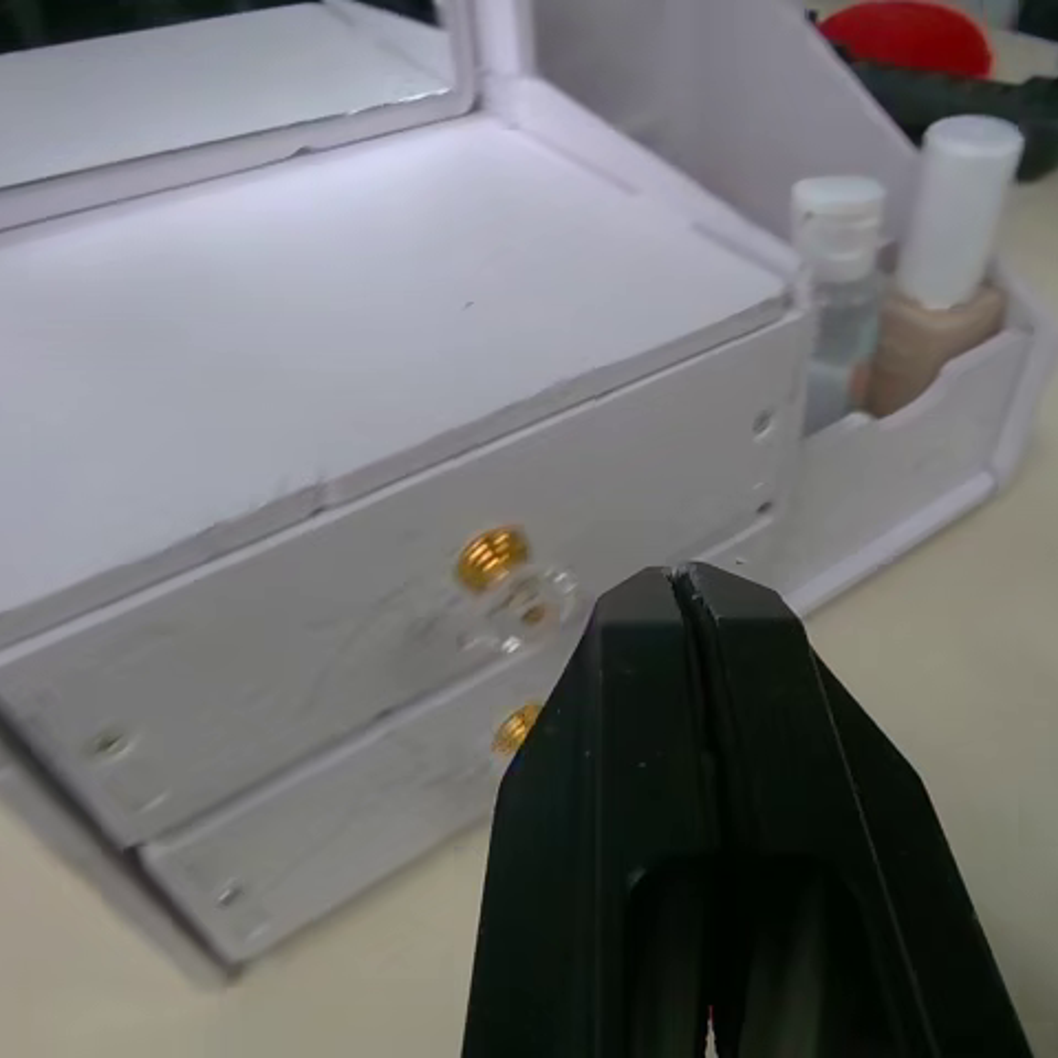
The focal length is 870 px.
Quick check: how far is the organizer at column 186, row 567 from the drawer at column 201, row 684? (Unit: cm)
=> Roughly 2.2 centimeters.
What is the true length of the drawer at column 201, row 684, not its size in pixels? (Unit: cm)
=> Roughly 15.3 centimeters.
Say the depth of the organizer at column 186, row 567. (Unit: cm)
=> Roughly 12.5 centimeters.
